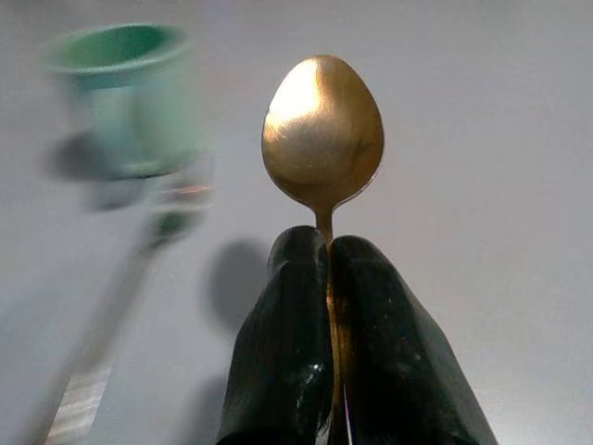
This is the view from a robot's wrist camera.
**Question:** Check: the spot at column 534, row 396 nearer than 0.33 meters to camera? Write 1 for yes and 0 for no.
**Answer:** 1

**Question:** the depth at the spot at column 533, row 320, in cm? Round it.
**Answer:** About 17 centimeters

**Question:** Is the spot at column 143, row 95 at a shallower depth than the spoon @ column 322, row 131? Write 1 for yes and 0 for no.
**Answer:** 0

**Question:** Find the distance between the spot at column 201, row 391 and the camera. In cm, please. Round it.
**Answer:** About 15 centimeters

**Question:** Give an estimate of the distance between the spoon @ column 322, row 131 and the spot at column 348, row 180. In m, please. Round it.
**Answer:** About 0.02 meters

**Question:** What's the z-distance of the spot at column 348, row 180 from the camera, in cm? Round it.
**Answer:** About 13 centimeters

